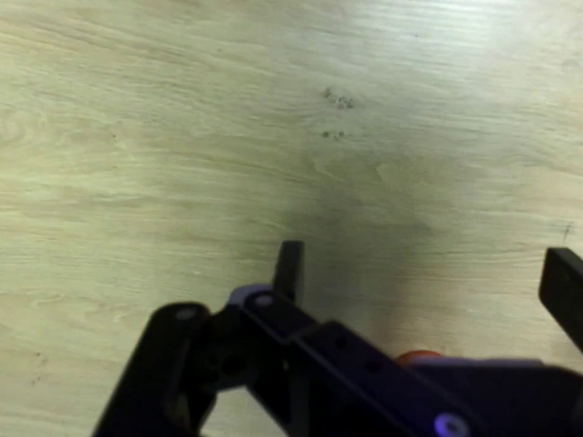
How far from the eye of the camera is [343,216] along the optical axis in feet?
1.164

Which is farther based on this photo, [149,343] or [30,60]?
[30,60]

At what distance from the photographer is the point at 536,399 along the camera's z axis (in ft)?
0.267

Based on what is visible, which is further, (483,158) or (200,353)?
(483,158)

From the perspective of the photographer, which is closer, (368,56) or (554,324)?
(368,56)

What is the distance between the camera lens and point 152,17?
33.7 cm

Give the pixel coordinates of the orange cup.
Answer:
[416,356]

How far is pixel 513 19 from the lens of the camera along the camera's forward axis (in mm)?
296

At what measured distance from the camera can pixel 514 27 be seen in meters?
0.297

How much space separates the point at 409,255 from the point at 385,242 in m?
0.022

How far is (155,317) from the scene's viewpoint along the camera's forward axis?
111 mm

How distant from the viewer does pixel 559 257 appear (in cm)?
14.1

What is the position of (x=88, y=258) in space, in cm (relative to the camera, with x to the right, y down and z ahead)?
(-17.6, 3.5, 40.8)

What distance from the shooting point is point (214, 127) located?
1.150 feet

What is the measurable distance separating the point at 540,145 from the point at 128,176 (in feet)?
1.055

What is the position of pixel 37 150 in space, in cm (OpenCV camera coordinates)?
(-20.5, -5.6, 38.3)

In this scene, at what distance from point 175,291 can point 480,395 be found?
35.0 cm
